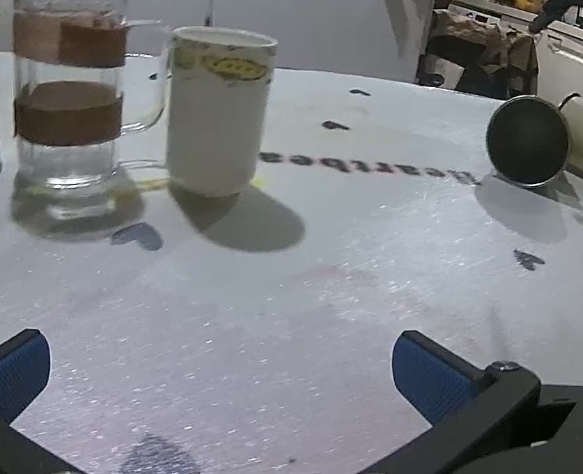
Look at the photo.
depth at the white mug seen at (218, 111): 298 mm.
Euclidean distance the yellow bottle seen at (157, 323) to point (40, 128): No yellow bottle visible.
